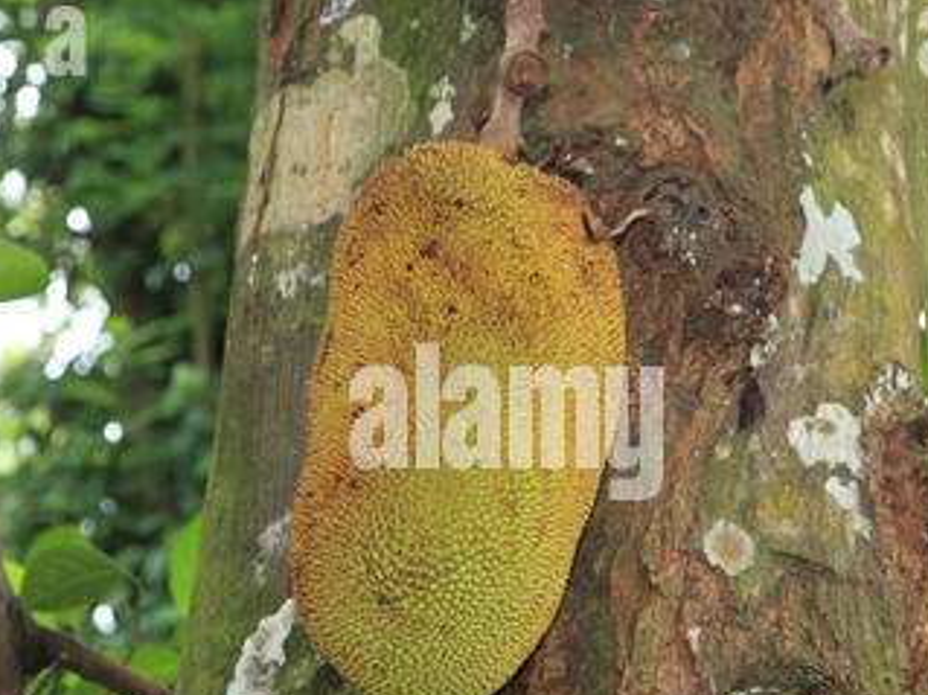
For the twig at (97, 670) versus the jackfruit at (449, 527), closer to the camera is the jackfruit.
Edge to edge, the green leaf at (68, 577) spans six centimetres.
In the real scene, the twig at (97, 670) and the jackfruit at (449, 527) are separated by sixty-three centimetres, point to point.
